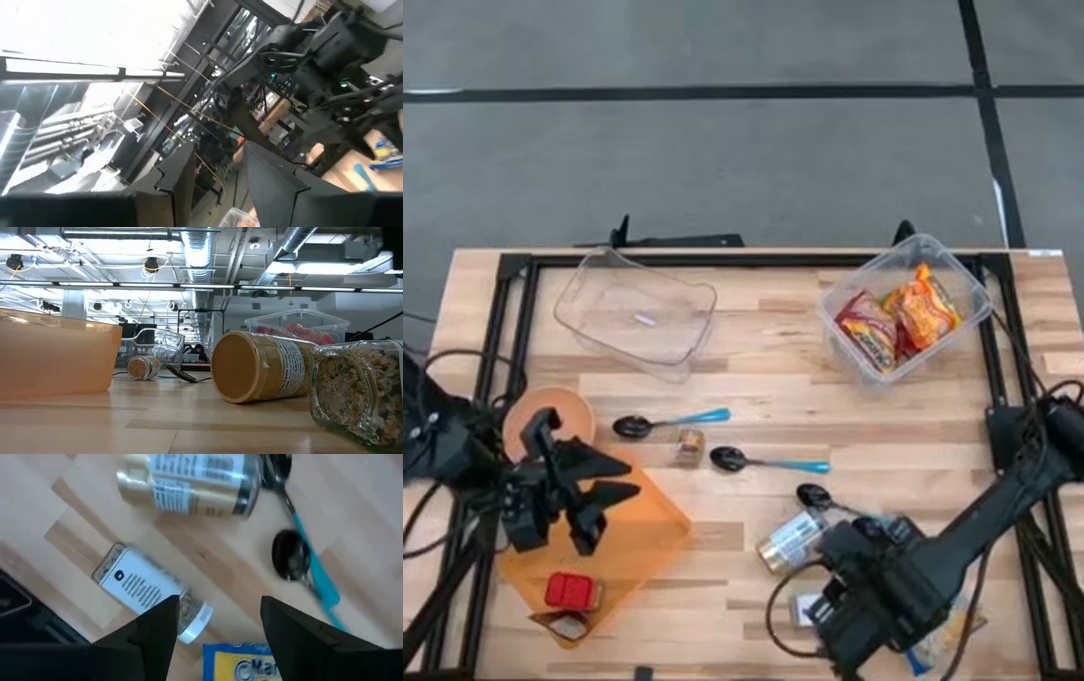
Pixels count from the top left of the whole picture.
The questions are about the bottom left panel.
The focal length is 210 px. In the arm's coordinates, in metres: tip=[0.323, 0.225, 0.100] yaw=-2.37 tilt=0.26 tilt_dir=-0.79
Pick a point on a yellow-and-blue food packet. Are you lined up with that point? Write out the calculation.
Yellow-and-blue food packet: at (247, 667)
Going straight down, the gripper lands at: (211, 575)
Offset right in the picture ≈ 0.033 m
Offset up in the picture ≈ -0.081 m
Picture right, in the arm's axes = (cos(yaw), sin(yaw)) = (cos(-2.37), sin(-2.37)) = (-0.717, -0.697)
Picture up, in the arm's axes = (-sin(yaw), cos(yaw)) = (0.697, -0.717)
Move = offset right · picture right + offset up · picture up = 0.033 · (-0.717, -0.697) + (-0.081) · (0.697, -0.717) = (-0.080, 0.035) m
Target = tip + move = (0.323, 0.225) + (-0.080, 0.035) = (0.243, 0.260) m
Length of the move = √((-0.080)² + 0.035²) = 0.087 m
Lined up (within 0.02 m)? 0.087 ≥ 0.02, so no
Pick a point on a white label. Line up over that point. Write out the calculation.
White label: at (146, 590)
Going straight down, the gripper lands at: (211, 575)
Offset right in the picture ≈ -0.058 m
Offset up in the picture ≈ -0.006 m
Picture right, in the arm's axes = (cos(yaw), sin(yaw)) = (cos(-2.37), sin(-2.37)) = (-0.717, -0.697)
Picture up, in the arm's axes = (-sin(yaw), cos(yaw)) = (0.697, -0.717)
Move = offset right · picture right + offset up · picture up = -0.058 · (-0.717, -0.697) + (-0.006) · (0.697, -0.717) = (0.037, 0.045) m
Target = tip + move = (0.323, 0.225) + (0.037, 0.045) = (0.360, 0.270) m
Length of the move = √(0.037² + 0.045²) = 0.058 m
Lined up before the move (within 0.02 m)? 0.058 ≥ 0.02, so no
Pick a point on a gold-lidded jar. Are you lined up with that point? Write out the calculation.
Gold-lidded jar: at (196, 480)
Going straight down, the gripper lands at: (211, 575)
Offset right in the picture ≈ -0.014 m
Offset up in the picture ≈ 0.080 m
Picture right, in the arm's axes = (cos(yaw), sin(yaw)) = (cos(-2.37), sin(-2.37)) = (-0.717, -0.697)
Picture up, in the arm's axes = (-sin(yaw), cos(yaw)) = (0.697, -0.717)
Move = offset right · picture right + offset up · picture up = -0.014 · (-0.717, -0.697) + 0.080 · (0.697, -0.717) = (0.066, -0.048) m
Target = tip + move = (0.323, 0.225) + (0.066, -0.048) = (0.389, 0.177) m
Length of the move = √(0.066² + (-0.048)²) = 0.082 m
Lined up (within 0.02 m)? 0.082 ≥ 0.02, so no
